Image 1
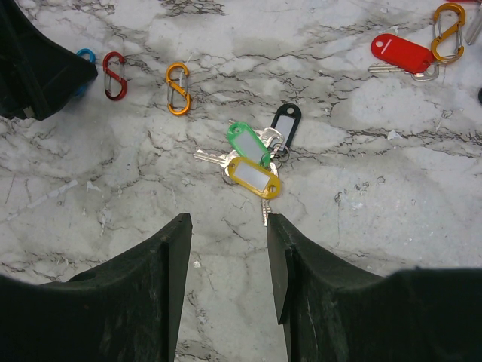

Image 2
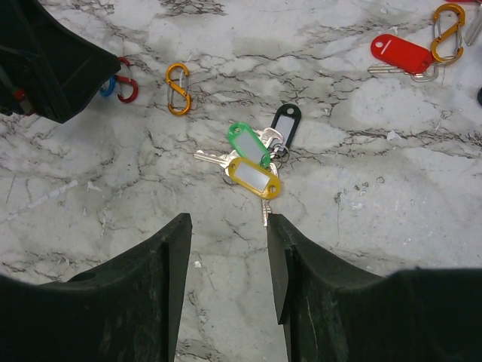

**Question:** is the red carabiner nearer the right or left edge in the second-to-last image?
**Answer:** Left

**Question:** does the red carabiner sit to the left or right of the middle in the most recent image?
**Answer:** Left

